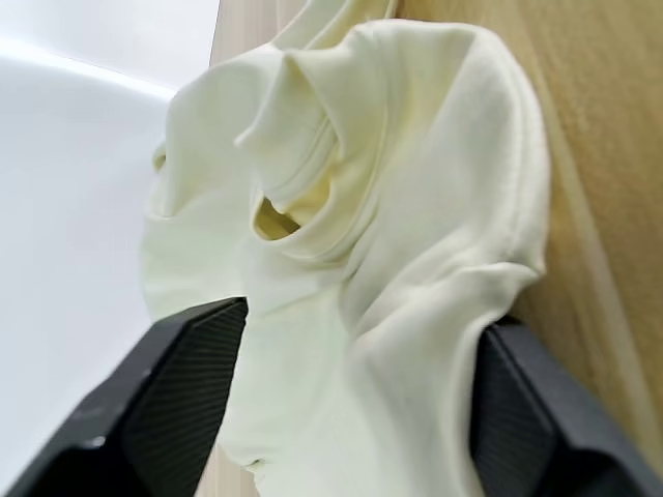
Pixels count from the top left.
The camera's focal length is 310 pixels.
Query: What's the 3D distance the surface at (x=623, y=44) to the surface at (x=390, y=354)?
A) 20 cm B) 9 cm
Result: B
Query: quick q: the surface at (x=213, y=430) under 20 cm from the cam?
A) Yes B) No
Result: A
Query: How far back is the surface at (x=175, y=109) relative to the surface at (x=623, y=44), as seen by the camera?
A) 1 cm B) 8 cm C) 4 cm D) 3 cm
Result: B
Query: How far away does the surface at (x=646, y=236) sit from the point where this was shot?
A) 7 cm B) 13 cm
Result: A
